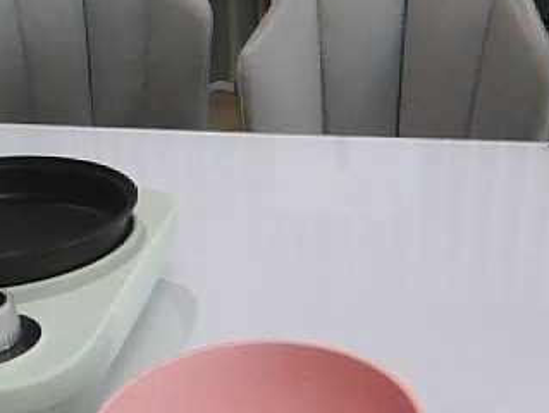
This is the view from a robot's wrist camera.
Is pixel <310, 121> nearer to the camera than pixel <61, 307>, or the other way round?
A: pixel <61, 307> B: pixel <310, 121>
A

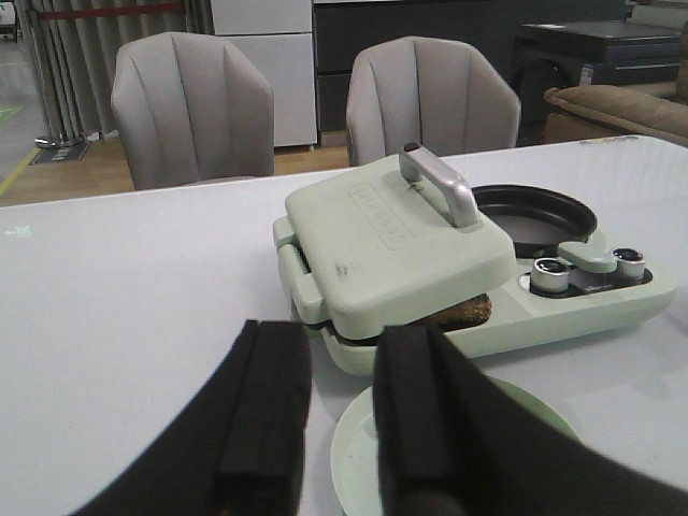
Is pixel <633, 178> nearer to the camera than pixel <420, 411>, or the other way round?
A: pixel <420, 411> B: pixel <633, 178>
A

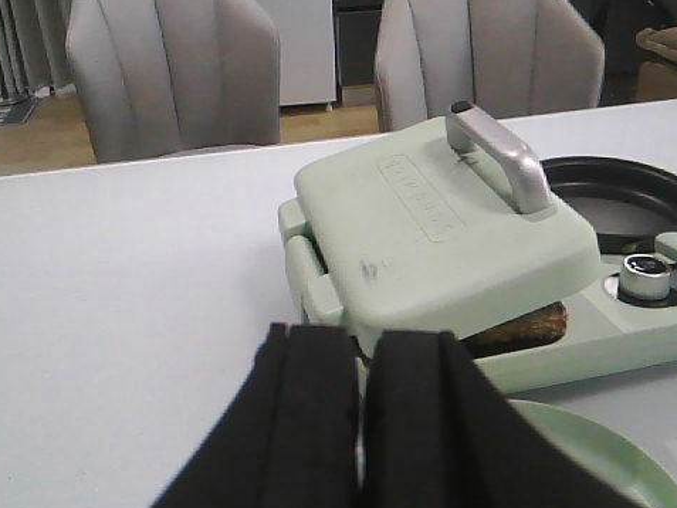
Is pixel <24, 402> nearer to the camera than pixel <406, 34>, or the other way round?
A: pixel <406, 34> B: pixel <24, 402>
B

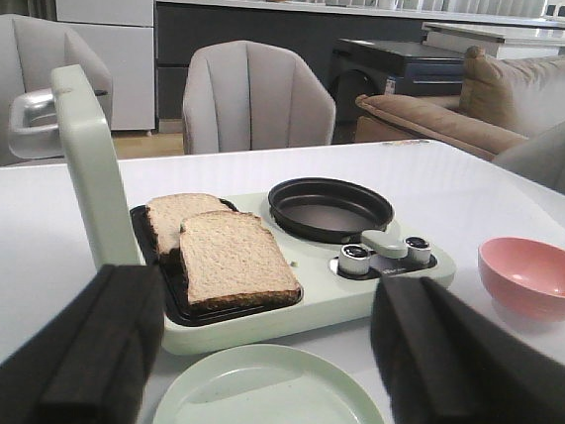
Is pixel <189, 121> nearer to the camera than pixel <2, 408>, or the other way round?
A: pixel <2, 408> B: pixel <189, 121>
A

